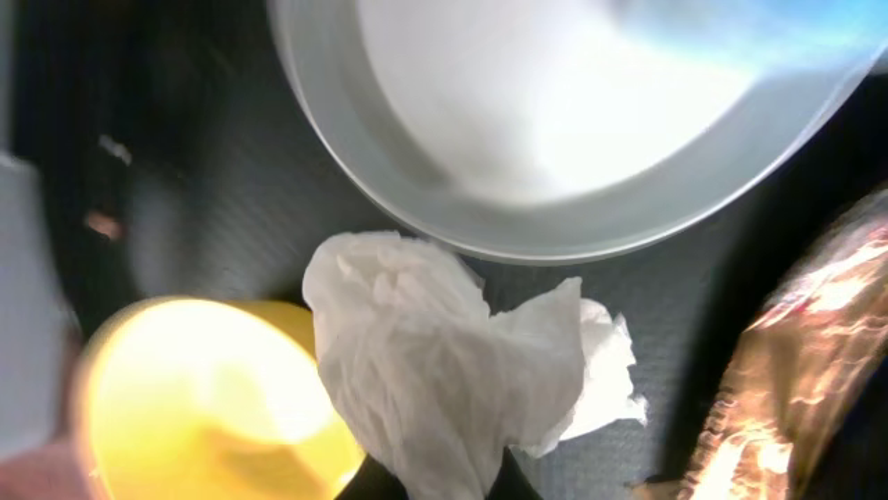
Input: Suppose a fan blew on the yellow bowl @ <210, 404> from the side that faces the centre of the picture. Which way would it get pushed, right or left?
Output: Left
Input: Suppose the gold-brown wrapper @ <805, 363> gets flicked horizontally so it leaves the picture as soon as possible. Does it go left or right?
Output: Right
